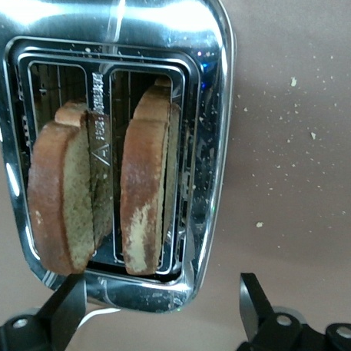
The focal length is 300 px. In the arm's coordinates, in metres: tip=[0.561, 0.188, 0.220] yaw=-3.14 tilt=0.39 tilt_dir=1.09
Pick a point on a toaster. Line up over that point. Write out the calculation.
Toaster: at (211, 135)
Spot straight below the gripper: (178, 233)
Error right in the image ≈ 0.021 m
Error up in the image ≈ 0.071 m
Image right, in the arm's axes = (cos(yaw), sin(yaw)) = (cos(-3.14), sin(-3.14)) = (-1.000, -0.002)
Image up, in the arm's axes = (-sin(yaw), cos(yaw)) = (0.002, -1.000)
Move = error right × image right + error up × image up = 0.021 × (-1.000, -0.002) + 0.071 × (0.002, -1.000) = (-0.021, -0.071) m
Target = tip + move = (0.561, 0.188) + (-0.021, -0.071) = (0.540, 0.117) m
Length of the move = √((-0.021)² + (-0.071)²) = 0.074 m
Lined up before the move (within 0.02 m)? 0.074 ≥ 0.02, so no
